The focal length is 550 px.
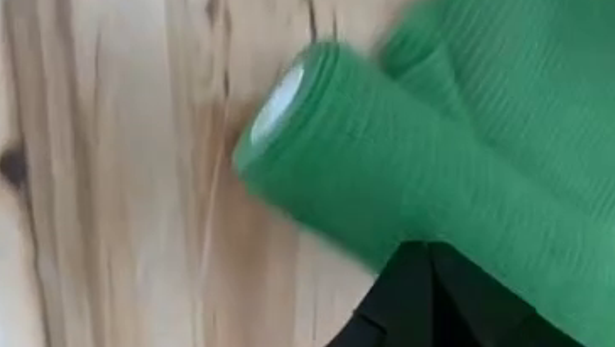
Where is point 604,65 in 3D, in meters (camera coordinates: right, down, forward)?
(0.076, -0.028, 0.133)

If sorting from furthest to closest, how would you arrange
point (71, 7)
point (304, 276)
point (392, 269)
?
point (304, 276) > point (71, 7) > point (392, 269)

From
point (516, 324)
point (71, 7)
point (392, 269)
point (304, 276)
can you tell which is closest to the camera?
point (516, 324)

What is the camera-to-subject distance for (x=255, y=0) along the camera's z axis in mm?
132

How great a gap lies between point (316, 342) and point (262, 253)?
0.030m

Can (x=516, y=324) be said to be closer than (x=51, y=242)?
Yes

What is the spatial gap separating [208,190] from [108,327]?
40 millimetres

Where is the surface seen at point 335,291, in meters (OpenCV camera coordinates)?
(0.008, 0.032, 0.148)

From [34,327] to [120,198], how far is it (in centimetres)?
3.6

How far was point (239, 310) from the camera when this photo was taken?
143 mm

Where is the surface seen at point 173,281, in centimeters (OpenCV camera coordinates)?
(-3.2, 2.7, 13.8)

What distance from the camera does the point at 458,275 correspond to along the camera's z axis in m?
0.086

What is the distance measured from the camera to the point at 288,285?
145mm

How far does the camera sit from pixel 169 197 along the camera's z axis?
135mm

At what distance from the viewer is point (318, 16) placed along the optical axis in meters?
0.136

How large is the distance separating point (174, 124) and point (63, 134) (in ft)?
0.077

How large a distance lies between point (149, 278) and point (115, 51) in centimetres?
5.3

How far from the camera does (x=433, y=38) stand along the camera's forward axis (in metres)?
0.129

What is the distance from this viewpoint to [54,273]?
0.132 m

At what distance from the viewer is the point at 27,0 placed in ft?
0.402

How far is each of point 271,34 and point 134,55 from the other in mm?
31

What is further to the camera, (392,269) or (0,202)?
(0,202)

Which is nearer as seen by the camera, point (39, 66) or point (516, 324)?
point (516, 324)
